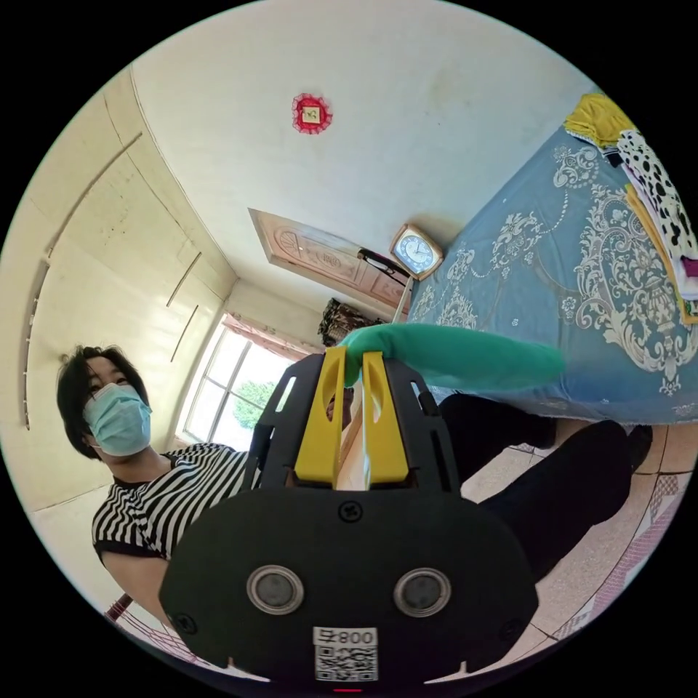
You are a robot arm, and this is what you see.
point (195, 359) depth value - 119.7 inches
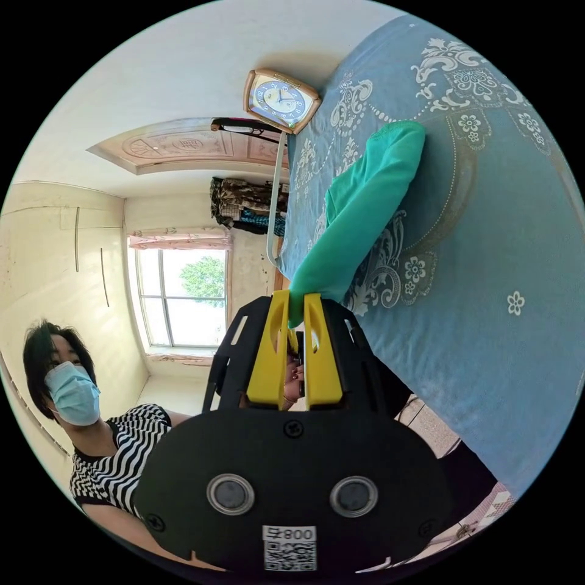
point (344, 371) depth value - 2.6 inches
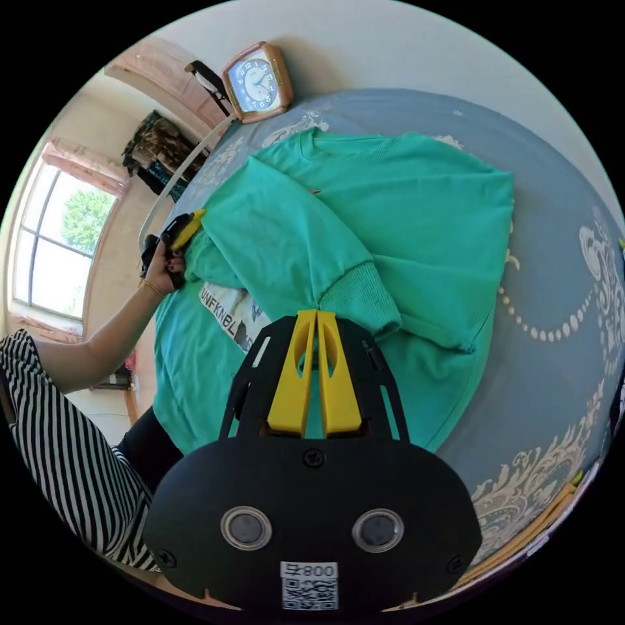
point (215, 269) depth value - 10.5 inches
